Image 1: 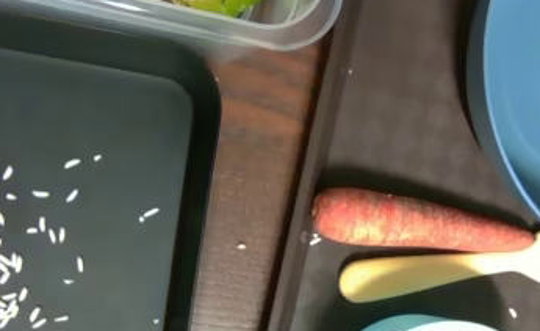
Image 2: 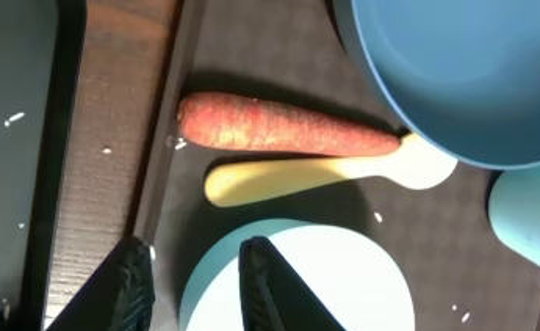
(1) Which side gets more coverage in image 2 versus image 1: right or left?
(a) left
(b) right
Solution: b
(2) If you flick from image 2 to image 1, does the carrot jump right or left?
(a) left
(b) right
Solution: b
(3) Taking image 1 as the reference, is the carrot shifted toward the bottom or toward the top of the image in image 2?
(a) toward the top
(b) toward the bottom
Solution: a
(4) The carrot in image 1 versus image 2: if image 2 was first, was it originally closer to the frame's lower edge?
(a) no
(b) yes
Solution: a
